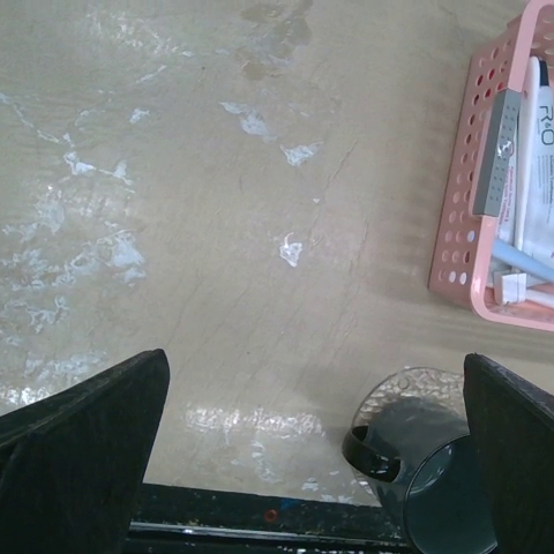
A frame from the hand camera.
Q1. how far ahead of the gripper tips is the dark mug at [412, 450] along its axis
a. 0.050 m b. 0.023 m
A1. a

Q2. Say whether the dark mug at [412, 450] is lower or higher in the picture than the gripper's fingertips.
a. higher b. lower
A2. b

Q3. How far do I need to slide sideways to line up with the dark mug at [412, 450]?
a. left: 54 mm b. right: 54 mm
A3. b

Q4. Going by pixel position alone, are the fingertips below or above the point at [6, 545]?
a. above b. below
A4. a

